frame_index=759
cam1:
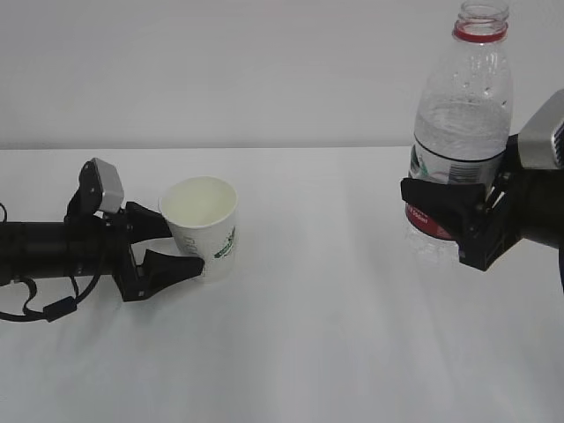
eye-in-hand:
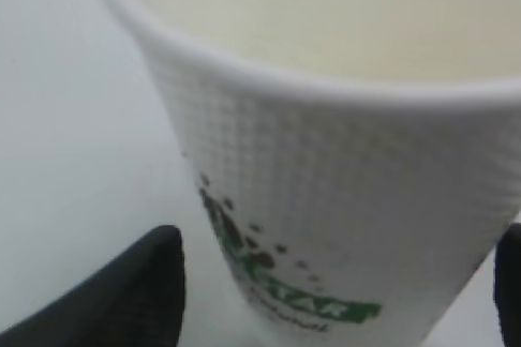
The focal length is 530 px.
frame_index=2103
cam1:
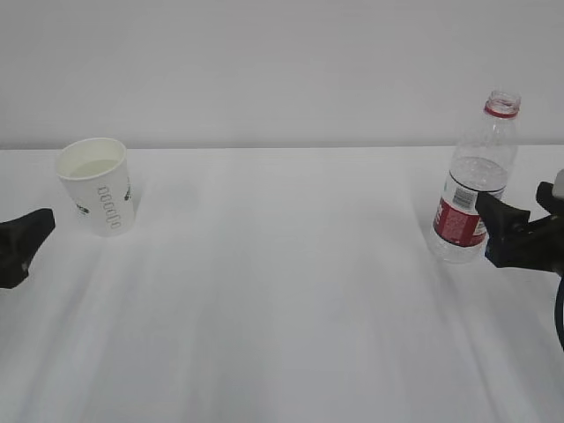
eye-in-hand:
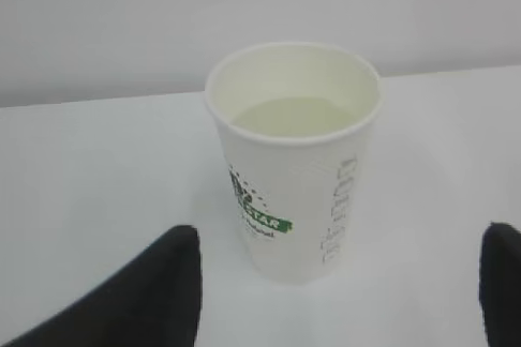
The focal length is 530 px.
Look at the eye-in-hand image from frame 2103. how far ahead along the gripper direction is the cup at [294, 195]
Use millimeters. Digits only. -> 117
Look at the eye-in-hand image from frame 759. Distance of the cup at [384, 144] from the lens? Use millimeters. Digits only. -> 68
